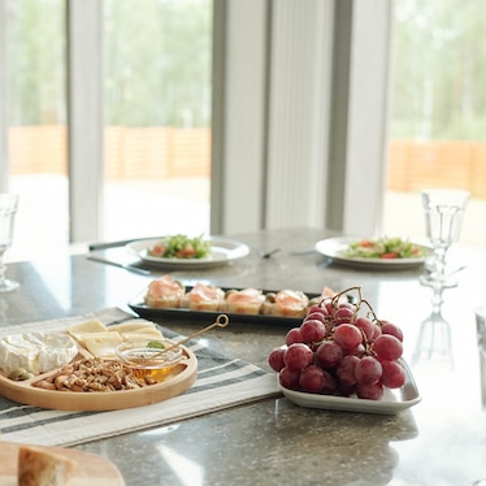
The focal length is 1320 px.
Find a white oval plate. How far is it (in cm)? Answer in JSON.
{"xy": [360, 404], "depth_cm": 172.2}
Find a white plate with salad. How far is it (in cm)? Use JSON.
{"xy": [189, 251], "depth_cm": 268.2}
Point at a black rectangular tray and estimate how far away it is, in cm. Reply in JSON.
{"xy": [213, 315], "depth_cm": 214.0}
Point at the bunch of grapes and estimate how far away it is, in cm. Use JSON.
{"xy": [341, 351], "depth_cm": 174.9}
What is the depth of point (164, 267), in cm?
265.3
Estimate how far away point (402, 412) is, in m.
1.74
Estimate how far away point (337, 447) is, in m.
1.64
